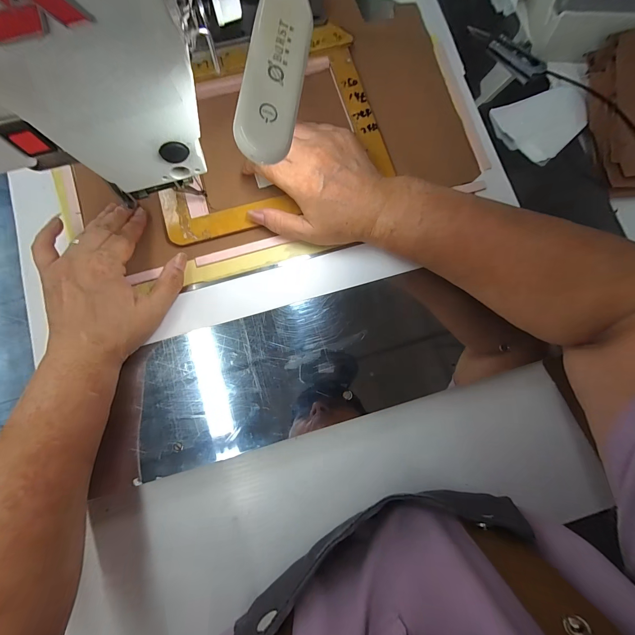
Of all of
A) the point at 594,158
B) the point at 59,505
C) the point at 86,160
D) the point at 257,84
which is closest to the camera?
the point at 257,84

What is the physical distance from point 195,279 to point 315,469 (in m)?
0.22

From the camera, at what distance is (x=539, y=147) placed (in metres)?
0.33

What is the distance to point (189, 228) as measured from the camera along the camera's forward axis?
30.0cm

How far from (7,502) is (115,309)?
142 millimetres

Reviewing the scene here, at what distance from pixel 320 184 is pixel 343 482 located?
269 millimetres

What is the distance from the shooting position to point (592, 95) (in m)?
0.33

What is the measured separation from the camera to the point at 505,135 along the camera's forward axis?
1.094 feet

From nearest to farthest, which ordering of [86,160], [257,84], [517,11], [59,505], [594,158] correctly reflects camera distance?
[257,84]
[86,160]
[59,505]
[594,158]
[517,11]

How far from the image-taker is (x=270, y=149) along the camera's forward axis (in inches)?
6.02

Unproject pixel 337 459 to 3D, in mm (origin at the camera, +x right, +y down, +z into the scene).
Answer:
(19, 135, 289)

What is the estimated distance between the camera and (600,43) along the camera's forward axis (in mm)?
340

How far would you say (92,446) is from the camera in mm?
249

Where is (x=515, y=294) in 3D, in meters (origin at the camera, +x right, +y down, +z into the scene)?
(0.153, -0.018, 0.234)

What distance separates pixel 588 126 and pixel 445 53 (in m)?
0.18

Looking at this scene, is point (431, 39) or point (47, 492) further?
point (431, 39)

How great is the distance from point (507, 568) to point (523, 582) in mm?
10

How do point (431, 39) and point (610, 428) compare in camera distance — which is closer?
point (610, 428)

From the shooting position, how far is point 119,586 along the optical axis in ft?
0.90

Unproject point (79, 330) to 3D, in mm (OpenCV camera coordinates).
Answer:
(-193, 11, 246)

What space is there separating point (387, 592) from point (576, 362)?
213 millimetres

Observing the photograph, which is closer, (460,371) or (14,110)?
(14,110)

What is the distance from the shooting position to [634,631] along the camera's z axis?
0.14 meters
